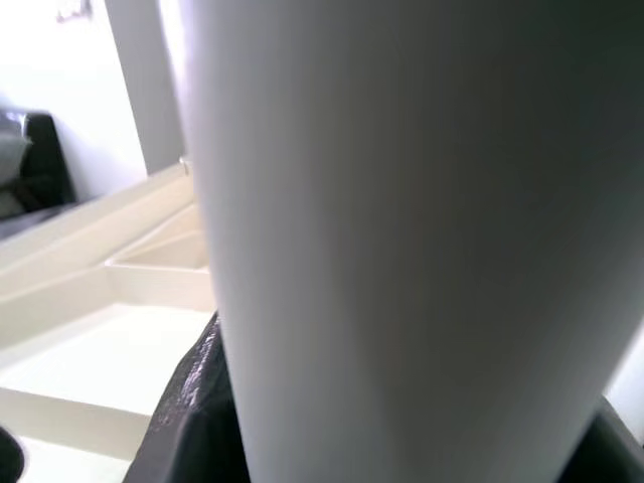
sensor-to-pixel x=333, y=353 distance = 5 cm
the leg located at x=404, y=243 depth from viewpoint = 4 cm
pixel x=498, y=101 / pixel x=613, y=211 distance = 2 cm
